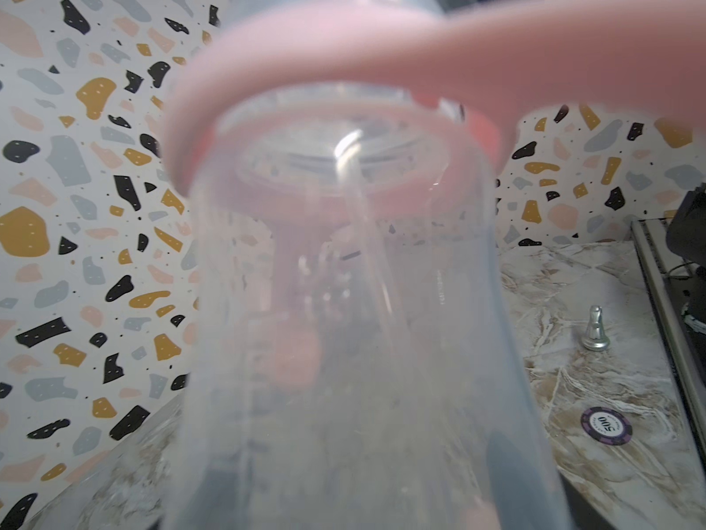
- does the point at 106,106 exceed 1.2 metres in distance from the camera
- no
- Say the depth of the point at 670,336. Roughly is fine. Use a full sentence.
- The distance between the lens and the point at 670,336 is 0.35 metres.
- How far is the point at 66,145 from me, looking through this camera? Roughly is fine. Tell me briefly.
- The scene depth at the point at 66,145 is 0.49 metres.
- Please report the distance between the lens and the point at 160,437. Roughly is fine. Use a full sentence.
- As far as I can tell, the point at 160,437 is 0.48 metres from the camera.
